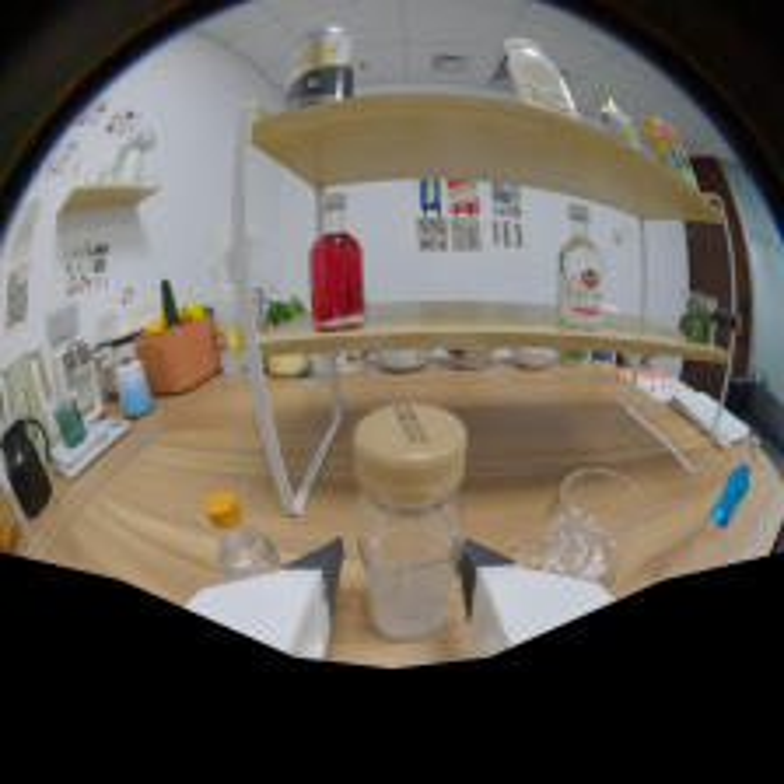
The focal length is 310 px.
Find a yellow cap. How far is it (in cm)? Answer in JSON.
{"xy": [407, 456], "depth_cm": 8.8}
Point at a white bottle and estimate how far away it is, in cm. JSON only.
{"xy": [225, 309], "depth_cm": 61.0}
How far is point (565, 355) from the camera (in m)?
0.623
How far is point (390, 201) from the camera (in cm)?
171.0
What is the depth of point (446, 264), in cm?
185.2
